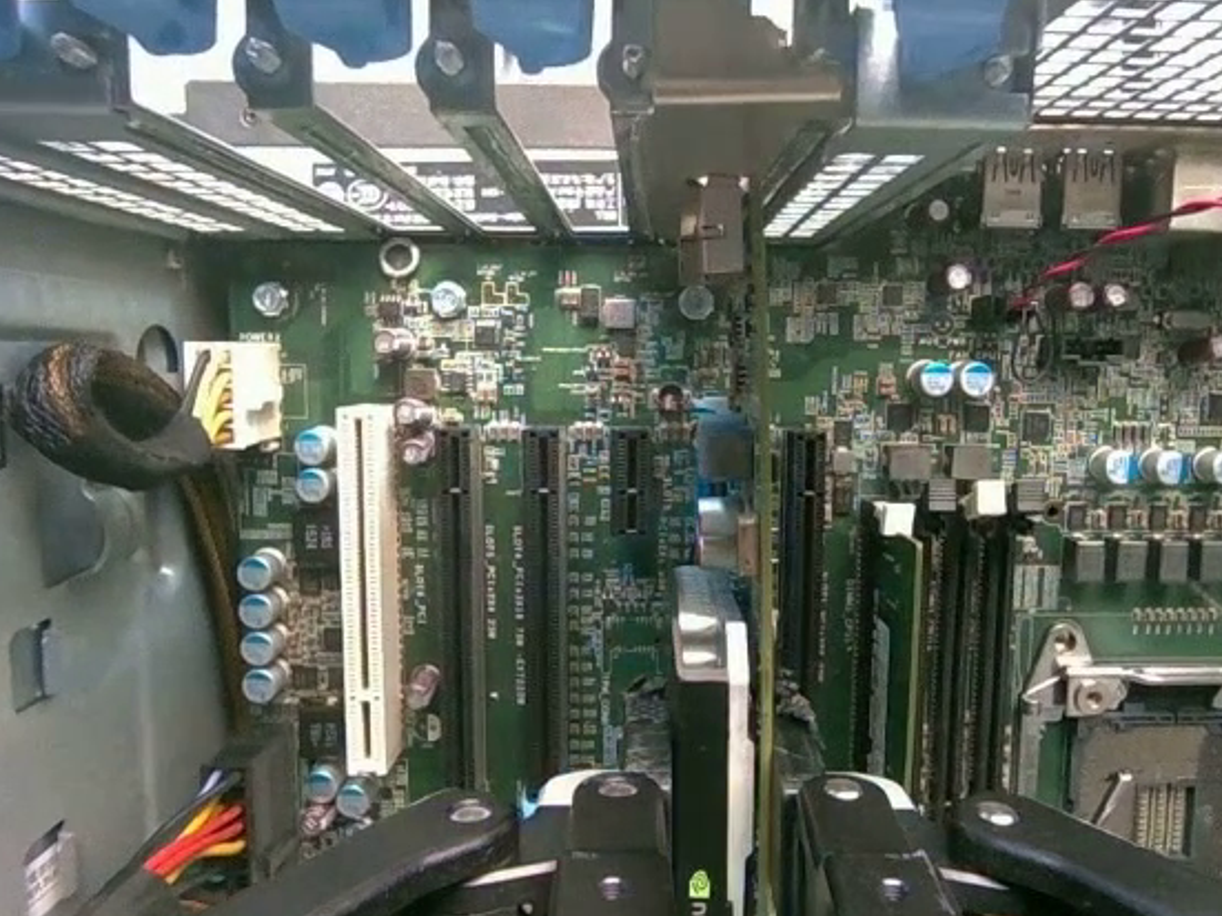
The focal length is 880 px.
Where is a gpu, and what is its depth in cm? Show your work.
Pixel: (715, 739)
Endpoints: (672, 764), (754, 761)
Size in pixels = sqrt((754 - 672)^2 + (764 - 761)^2) = 82 px
True size: about 1.2 cm
Depth = focal length * true size / size in pixels = 880 * 1.2 / 82 = 12.9 cm
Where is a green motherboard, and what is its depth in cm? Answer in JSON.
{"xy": [517, 351], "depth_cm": 20.8}
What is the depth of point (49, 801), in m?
0.16
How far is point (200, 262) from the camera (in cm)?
20.1
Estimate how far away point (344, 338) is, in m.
0.21
